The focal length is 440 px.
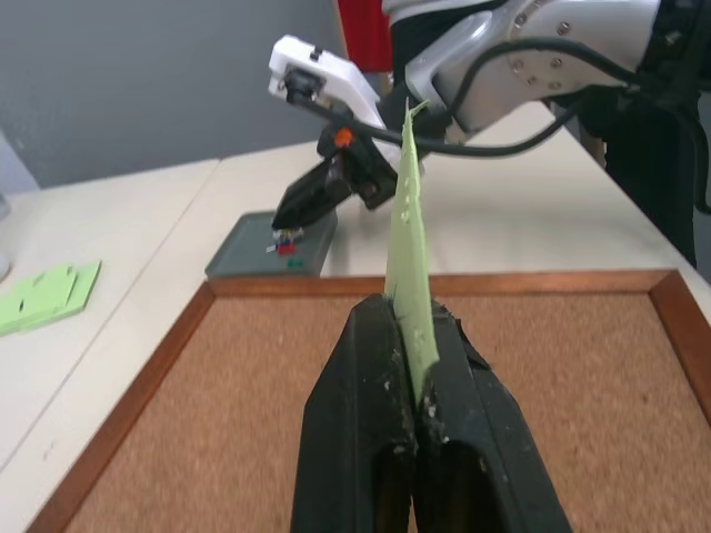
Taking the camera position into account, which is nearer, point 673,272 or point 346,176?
point 673,272

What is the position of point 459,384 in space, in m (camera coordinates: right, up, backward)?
(0.015, -0.017, -0.064)

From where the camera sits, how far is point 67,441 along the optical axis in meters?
0.253

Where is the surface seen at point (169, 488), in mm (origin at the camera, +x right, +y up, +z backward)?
(-85, -101, -198)

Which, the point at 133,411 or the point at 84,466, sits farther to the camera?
the point at 133,411

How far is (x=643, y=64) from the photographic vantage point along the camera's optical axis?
0.218 meters

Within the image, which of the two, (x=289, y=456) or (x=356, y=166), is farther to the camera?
(x=356, y=166)

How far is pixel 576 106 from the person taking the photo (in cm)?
24.9

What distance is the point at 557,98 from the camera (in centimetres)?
25.6

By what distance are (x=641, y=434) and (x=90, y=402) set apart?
0.301 m

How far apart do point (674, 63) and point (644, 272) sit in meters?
0.106

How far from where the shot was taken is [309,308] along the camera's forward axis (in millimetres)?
281

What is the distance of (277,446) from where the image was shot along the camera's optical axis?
203 mm

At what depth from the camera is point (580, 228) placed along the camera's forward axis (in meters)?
0.307

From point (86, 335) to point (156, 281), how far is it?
7.0 centimetres

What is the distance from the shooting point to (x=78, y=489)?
20.8 cm

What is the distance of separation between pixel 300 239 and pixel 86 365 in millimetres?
183

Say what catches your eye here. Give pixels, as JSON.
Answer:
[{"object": "green note", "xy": [408, 233]}]
